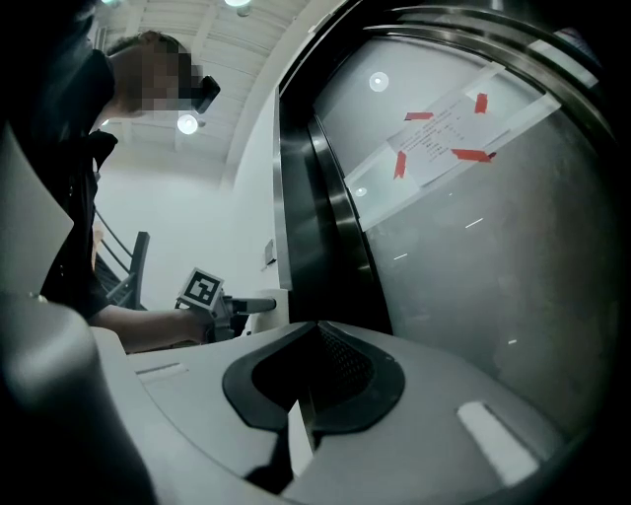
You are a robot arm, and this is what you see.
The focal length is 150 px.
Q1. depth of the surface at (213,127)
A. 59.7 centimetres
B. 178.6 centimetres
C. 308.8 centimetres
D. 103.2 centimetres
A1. C

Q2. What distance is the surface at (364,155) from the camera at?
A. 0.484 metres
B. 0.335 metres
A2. A

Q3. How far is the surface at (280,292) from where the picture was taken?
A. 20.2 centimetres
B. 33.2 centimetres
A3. B

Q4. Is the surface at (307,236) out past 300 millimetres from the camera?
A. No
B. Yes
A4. B

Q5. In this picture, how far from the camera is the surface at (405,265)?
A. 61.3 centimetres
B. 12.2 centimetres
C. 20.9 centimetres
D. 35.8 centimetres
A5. D

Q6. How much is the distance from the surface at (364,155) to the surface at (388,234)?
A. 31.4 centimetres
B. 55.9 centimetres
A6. A

